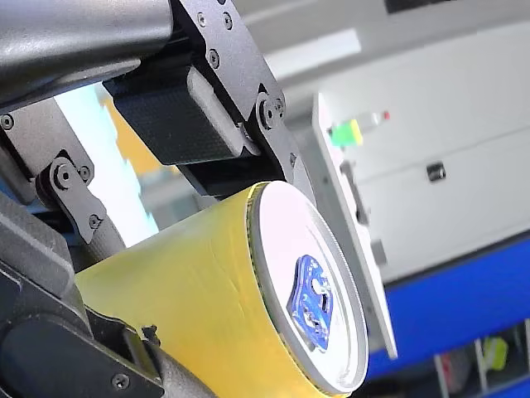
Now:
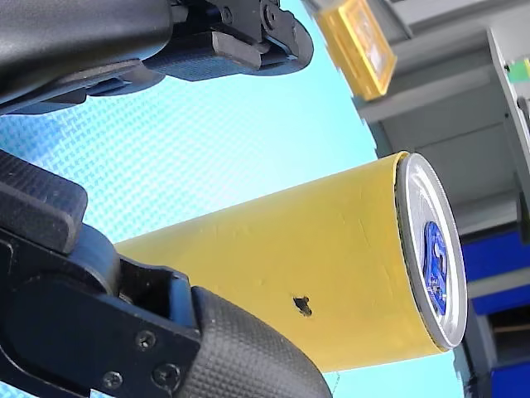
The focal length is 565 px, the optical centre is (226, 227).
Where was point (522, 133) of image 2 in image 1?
[343, 200]
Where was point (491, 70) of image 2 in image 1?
[310, 133]
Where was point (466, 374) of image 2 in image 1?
out of view
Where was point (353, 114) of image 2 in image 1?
[112, 152]
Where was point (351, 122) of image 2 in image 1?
[109, 159]
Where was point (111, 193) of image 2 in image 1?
out of view
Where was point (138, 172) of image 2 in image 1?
out of view
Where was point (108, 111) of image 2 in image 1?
out of view
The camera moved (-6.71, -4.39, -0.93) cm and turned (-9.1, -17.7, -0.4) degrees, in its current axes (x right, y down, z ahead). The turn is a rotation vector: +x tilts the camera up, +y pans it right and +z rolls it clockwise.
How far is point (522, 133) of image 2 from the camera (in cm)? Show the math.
Match in image 1: (343, 200)
Lens distortion: too large to triangulate
Depth by eye: about 143.4 cm
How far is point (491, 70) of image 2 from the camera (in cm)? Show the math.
Match in image 1: (310, 133)
Lens distortion: too large to triangulate
Depth by eye: about 139.5 cm
